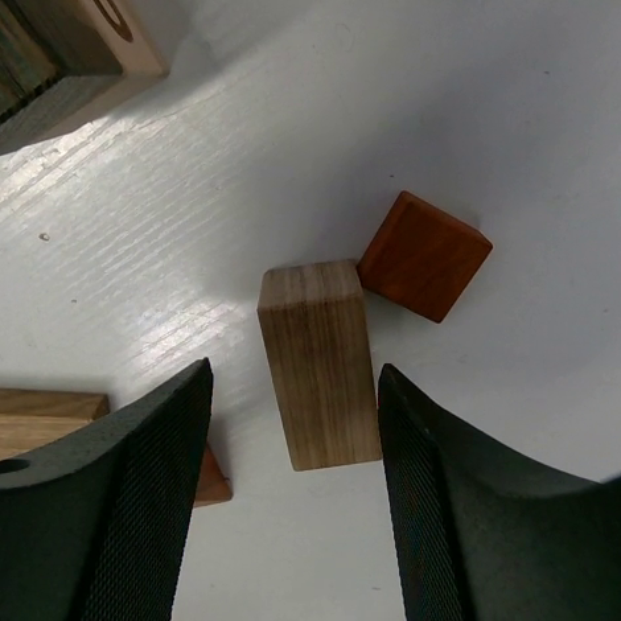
### check: width of the brown wooden block near <424, 256> < 5.9 cm? Answer yes or no.
yes

### the depth at the brown wooden block near <424, 256>? Reply in plain English.
Close to 15.3 cm.

